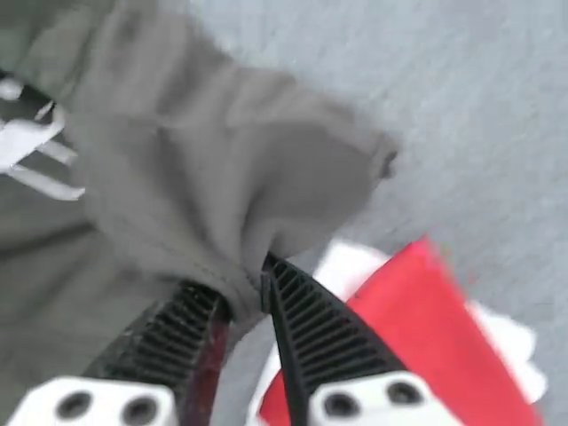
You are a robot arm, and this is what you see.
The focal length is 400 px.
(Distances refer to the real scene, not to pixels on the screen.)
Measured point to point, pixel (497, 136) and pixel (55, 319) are 12 in apart.
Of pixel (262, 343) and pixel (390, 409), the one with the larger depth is pixel (262, 343).
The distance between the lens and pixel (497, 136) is 11 in.
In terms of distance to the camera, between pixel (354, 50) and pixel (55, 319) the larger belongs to pixel (354, 50).
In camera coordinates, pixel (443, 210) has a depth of 11 in.
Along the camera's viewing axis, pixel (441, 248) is 11 in out.
